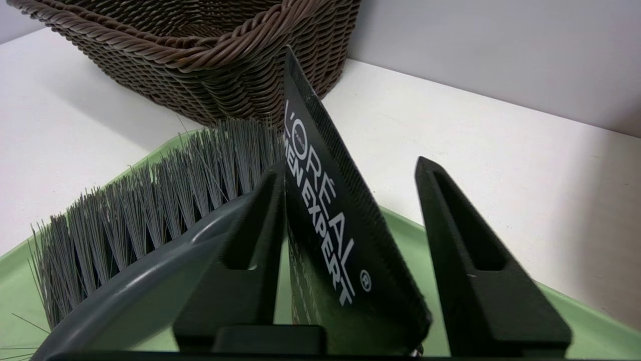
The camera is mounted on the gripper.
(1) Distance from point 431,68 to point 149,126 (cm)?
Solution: 27.9 cm
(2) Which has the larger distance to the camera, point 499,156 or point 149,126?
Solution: Point 149,126
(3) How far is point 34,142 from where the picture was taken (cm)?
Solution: 29.8 cm
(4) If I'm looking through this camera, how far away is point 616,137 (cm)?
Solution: 26.1 cm
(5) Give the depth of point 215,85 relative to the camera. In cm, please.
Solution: 20.4 cm
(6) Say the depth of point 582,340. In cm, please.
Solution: 15.6 cm
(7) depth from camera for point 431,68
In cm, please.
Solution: 32.4 cm
